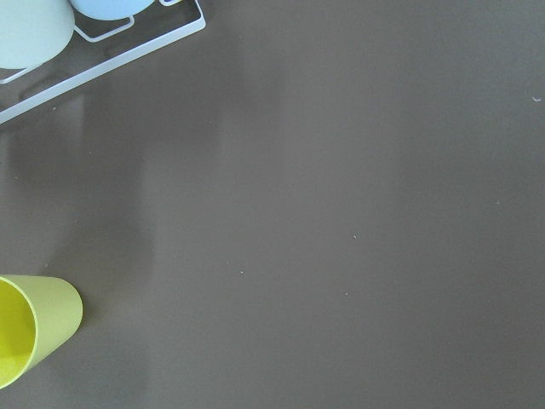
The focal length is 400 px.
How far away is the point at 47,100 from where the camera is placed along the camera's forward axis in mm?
350

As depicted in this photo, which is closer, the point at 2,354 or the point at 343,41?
the point at 2,354

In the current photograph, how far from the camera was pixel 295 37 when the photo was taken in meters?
0.351

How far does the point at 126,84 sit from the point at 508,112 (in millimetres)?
336

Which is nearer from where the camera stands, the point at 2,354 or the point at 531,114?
the point at 2,354

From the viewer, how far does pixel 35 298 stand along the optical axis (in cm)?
27.1

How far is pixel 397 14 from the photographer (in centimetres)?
35.2

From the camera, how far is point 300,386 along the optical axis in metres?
0.328

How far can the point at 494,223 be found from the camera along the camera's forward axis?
1.103 ft

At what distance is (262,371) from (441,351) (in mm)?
150

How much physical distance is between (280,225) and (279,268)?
0.037 m

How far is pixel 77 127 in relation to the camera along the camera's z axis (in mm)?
348

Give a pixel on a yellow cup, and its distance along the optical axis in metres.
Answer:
[25,336], 0.329 metres

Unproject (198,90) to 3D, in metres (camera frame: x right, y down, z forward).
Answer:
(-0.065, -0.102, 0.349)

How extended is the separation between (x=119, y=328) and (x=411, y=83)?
1.075ft

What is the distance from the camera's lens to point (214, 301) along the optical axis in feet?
1.097

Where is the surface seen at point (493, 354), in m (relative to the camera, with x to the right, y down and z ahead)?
(0.183, 0.123, 0.328)
